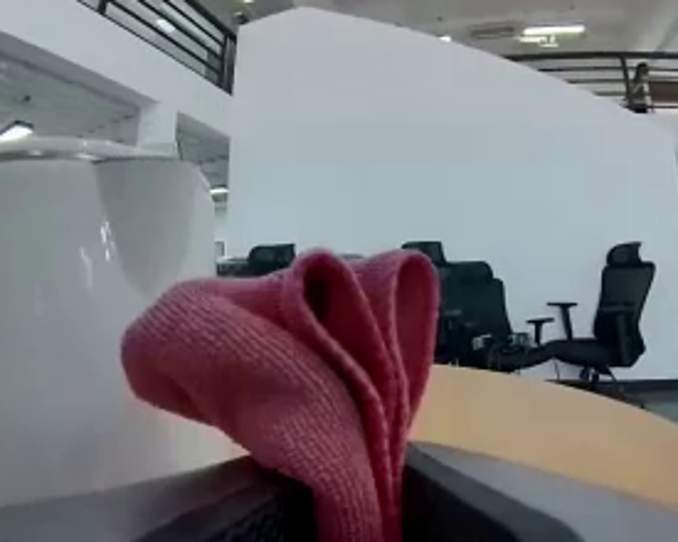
<question>Which lies at the greater depth: point [284, 195] or point [496, 75]? Answer in a sentence.</question>
<answer>Point [284, 195] lies farther out.</answer>
<question>Which lies at the greater depth: point [548, 299] or point [331, 114]? Answer in a sentence.</question>
<answer>Point [331, 114] lies farther out.</answer>
<question>Which lies at the greater depth: point [371, 1] or point [33, 72]? Answer in a sentence.</question>
<answer>Point [371, 1] lies farther out.</answer>
<question>How far away does point [420, 124] sit from the point where this was shot? Round it. Answer in a sentence.</question>
<answer>It's 2.9 m away.</answer>
<question>Length of the straight line joining point [496, 75] and point [284, 195]? Round it. Answer in a sentence.</question>
<answer>I get 2.1 m.</answer>
<question>Straight-line distance, point [420, 124] to point [371, 1]? Round it. Tell me briefly.</question>
<answer>About 5.0 m, straight-line.</answer>
